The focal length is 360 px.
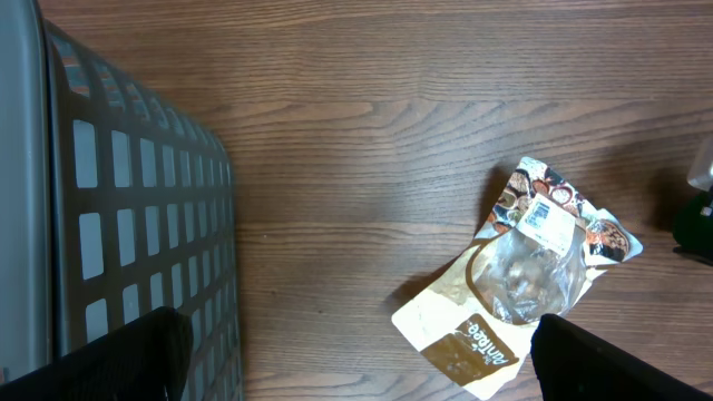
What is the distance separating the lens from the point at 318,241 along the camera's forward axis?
14.92 inches

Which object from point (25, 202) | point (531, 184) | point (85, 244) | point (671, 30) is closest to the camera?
point (25, 202)

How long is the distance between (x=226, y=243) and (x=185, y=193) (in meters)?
0.091

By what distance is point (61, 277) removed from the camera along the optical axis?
0.118 meters

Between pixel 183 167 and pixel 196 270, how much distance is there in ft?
0.225

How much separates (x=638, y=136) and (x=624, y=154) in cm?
2.2

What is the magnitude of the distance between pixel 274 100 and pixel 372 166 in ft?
0.401

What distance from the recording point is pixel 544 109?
1.189 feet

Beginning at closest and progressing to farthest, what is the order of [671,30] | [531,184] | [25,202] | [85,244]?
[25,202] < [85,244] < [531,184] < [671,30]

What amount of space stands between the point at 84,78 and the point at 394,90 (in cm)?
27.9

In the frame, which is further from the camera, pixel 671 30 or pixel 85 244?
pixel 671 30

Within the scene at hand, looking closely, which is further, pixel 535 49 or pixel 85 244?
pixel 535 49

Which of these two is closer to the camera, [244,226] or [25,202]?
[25,202]

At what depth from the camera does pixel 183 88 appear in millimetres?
378

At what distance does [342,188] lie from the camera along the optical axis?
375 millimetres

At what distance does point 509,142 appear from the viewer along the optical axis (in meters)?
0.365

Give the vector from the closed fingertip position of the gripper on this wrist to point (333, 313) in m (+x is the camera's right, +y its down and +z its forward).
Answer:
(-0.024, 0.085, 0.287)

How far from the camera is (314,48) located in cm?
37.1

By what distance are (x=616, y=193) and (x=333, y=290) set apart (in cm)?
30.5

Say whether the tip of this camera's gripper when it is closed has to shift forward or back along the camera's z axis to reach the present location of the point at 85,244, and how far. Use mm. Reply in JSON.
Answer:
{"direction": "forward", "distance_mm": 38}

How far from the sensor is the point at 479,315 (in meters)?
0.328

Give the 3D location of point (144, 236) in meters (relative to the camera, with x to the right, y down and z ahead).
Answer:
(-0.105, 0.017, 0.178)

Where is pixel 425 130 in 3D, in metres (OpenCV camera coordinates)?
(0.069, -0.072, 0.369)

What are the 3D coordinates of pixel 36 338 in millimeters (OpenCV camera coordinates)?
(-96, 41, 107)

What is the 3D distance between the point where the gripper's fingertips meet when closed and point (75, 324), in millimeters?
101

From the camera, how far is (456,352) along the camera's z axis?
0.335 meters

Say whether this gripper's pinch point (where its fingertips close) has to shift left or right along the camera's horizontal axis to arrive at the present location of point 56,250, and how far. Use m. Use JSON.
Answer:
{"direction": "left", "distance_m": 0.098}
